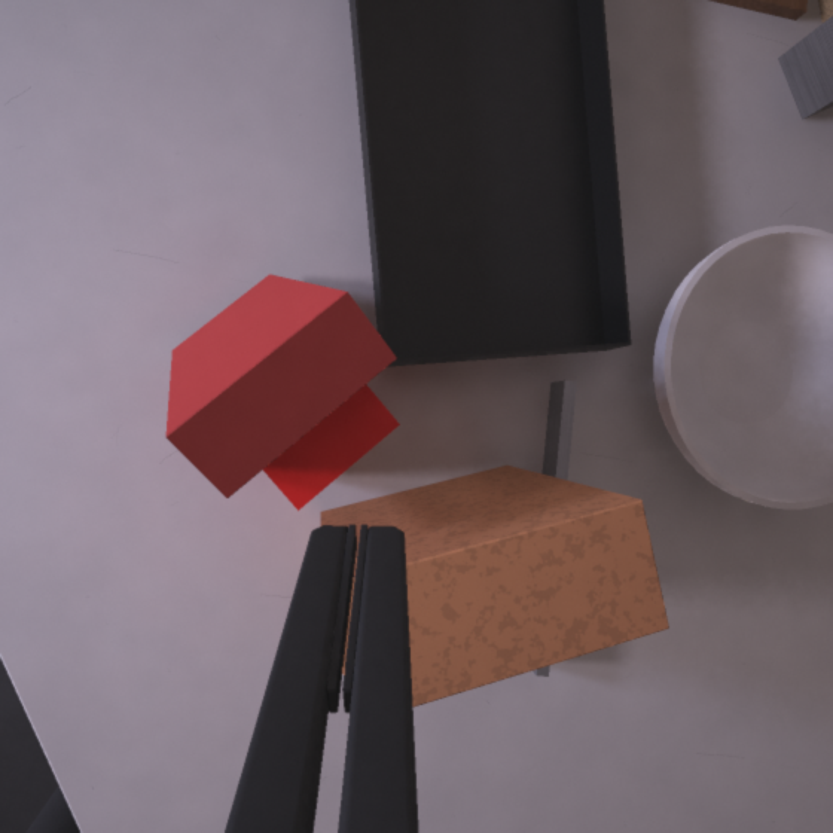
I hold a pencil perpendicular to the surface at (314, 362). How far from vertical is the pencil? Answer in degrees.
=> 18
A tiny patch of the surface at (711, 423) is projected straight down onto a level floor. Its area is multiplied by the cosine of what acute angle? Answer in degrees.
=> 19
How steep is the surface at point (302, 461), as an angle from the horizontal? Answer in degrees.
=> 0
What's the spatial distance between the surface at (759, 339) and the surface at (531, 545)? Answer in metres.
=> 0.321
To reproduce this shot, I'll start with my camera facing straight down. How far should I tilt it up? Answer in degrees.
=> 9
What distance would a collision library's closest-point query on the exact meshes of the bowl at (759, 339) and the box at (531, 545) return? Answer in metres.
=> 0.101
